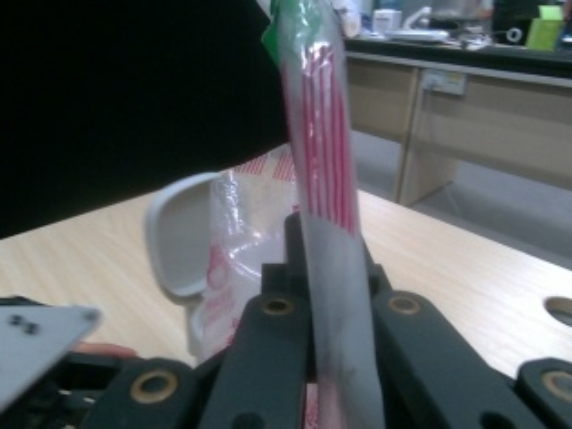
Give the depth of pixel (389, 249) relative to the camera. Tell me briefly. Roughly 0.50 metres.
how far away is pixel (349, 379) from pixel (404, 193)
Answer in a sentence. It comes to 1.97 metres.
Report the depth value at pixel (529, 113). Answer in a sentence. The camera is 1.48 metres from pixel (529, 113).
